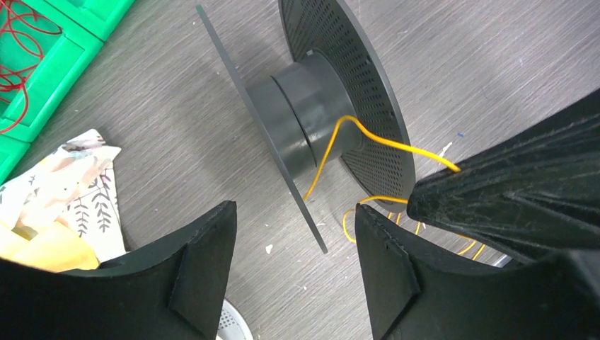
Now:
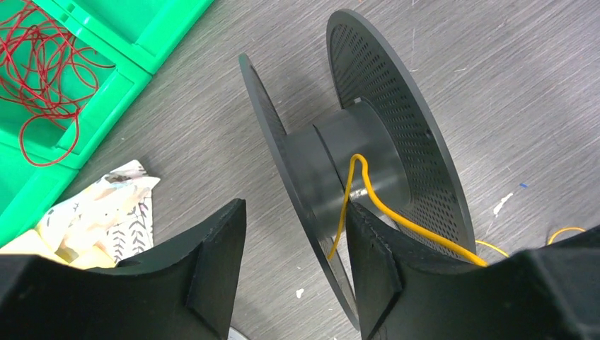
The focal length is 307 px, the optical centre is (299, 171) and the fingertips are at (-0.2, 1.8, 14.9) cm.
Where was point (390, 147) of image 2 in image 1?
[343, 93]
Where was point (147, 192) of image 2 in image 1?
[108, 163]
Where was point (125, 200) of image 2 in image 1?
[85, 173]
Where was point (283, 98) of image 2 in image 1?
[240, 63]
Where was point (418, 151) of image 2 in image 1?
[368, 96]
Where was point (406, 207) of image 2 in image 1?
[357, 149]
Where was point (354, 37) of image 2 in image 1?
out of view
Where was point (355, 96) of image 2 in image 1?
[307, 49]
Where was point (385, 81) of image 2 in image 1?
[336, 28]
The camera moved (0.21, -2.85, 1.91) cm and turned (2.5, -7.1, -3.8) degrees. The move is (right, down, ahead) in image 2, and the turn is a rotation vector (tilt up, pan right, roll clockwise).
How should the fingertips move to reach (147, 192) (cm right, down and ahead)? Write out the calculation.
Match in image 1: (108, 163)
Lens distortion: small
Without the rotation = (108, 163) rotated by (-2.5, 7.1, 3.8) degrees = (158, 166)
Parallax in y = 166 - 192 = -26 px
Pixels from centre = 166 - 171 = -5 px
Depth = (focal length × move down - pixels from centre × move ahead) / parallax = (307 × (-2.85) - (-5) × 1.91) / (-26) = (-874.95 - (-9.55)) / (-26) = -865.4 / (-26) = 33.3 cm
Right of the camera ≈ -16.7 cm
Down from the camera ≈ 2.2 cm
Offset = (right, down, depth) - fingertips = (-16.7, 2.2, 33.3) - (-0.2, 1.8, 14.9) = (-16.5, 0.4, 18.4) cm
If I closed now, would that point be between the fingertips? no
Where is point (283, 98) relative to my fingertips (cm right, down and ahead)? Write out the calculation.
Match in image 1: (240, 63)
Lens distortion: small
Without the rotation = (240, 63) rotated by (-2.5, 7.1, 3.8) degrees = (286, 77)
Parallax in y = 77 - 98 = -21 px
Pixels from centre = 77 - 171 = -94 px
Depth = (focal length × move down - pixels from centre × move ahead) / parallax = (307 × (-2.85) - (-94) × 1.91) / (-21) = (-874.95 - (-179.54)) / (-21) = -695.41 / (-21) = 33.1 cm
Right of the camera = (x - centre x) × depth / focal length = (283 - 299) × 33.1 / 307 = -1.7 cm
Down from the camera = (y - centre y) × depth / focal length = (98 - 171) × 33.1 / 307 = -7.9 cm
Offset = (right, down, depth) - fingertips = (-1.7, -7.9, 33.1) - (-0.2, 1.8, 14.9) = (-1.5, -9.7, 18.2) cm
If I closed now, would that point be between the fingertips? no
